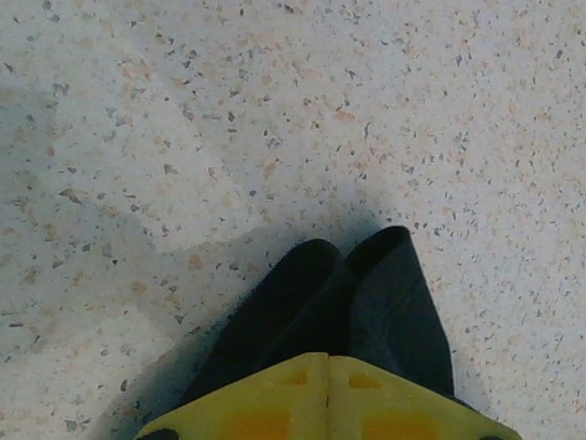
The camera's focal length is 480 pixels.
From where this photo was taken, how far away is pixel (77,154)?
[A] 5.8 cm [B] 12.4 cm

B

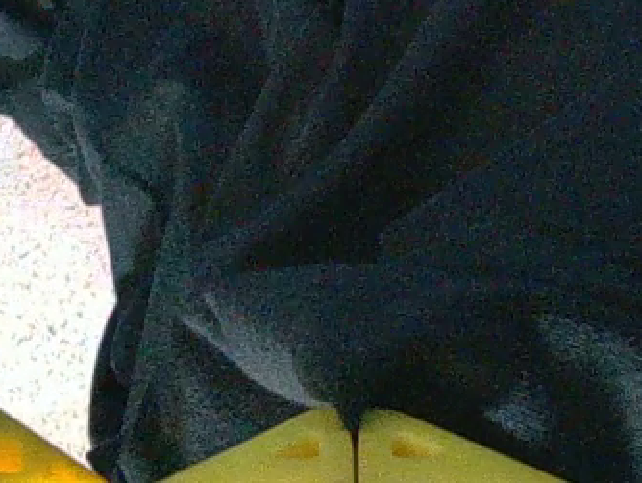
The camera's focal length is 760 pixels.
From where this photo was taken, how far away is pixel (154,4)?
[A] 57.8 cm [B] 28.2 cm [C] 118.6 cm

B

